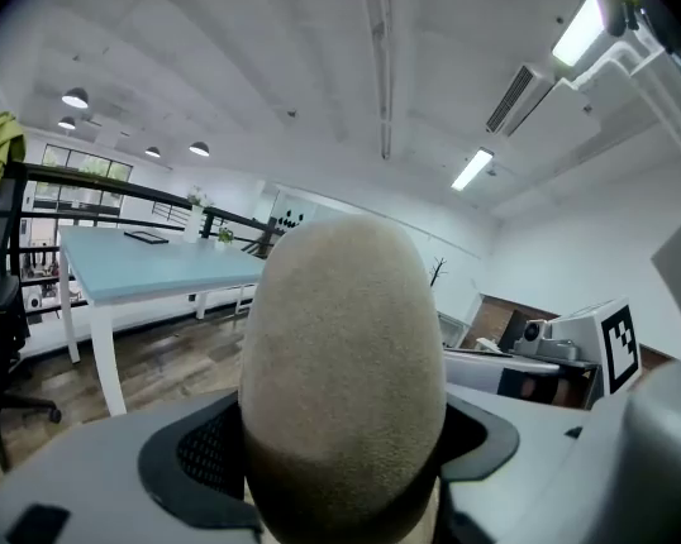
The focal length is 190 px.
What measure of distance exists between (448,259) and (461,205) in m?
1.26

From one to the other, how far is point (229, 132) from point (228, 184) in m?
1.48

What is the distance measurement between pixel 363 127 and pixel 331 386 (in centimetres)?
433.4

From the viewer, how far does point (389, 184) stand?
13.061 feet

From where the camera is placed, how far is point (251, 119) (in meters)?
3.78

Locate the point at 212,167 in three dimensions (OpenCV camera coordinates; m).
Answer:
(-3.605, -3.054, 4.517)

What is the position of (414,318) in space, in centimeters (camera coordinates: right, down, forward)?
(3.0, 1.8, 7.3)

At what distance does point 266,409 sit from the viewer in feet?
0.21

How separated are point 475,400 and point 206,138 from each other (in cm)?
689.2

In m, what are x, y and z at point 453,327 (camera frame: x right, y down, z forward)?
(2.400, 1.125, 3.596)

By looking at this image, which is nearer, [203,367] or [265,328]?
[265,328]

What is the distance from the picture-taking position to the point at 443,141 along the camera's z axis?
9.006ft

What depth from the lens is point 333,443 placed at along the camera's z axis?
60 millimetres

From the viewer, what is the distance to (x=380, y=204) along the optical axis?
4019mm

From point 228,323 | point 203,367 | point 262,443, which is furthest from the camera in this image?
point 228,323

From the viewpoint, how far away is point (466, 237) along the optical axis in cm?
375.5

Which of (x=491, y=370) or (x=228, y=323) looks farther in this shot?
(x=228, y=323)

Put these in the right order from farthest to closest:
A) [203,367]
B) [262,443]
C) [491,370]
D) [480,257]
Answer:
[480,257]
[203,367]
[491,370]
[262,443]

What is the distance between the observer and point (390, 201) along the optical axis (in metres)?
3.99

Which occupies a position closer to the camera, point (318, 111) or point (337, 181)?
point (318, 111)

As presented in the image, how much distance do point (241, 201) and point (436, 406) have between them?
18.332 feet

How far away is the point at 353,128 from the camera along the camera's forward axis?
3.43 m

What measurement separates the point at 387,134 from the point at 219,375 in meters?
4.21
